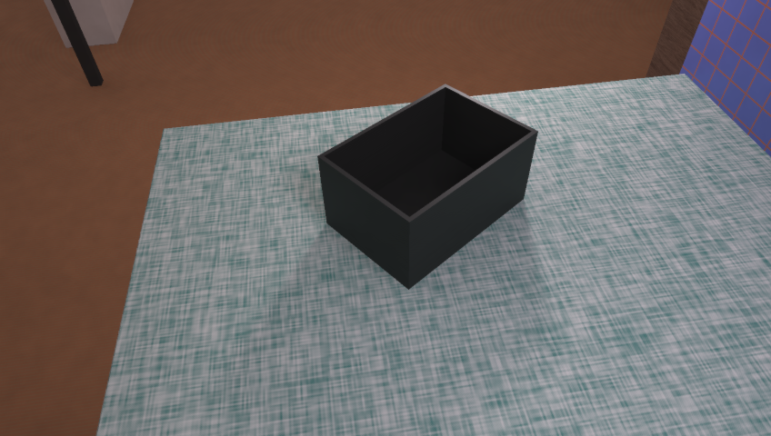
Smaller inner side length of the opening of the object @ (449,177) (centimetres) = 13.3
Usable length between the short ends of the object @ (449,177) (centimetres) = 19.8
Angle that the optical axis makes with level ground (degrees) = 45
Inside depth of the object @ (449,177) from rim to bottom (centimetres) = 10.1
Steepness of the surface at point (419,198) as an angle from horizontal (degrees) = 0
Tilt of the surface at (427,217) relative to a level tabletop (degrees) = 90
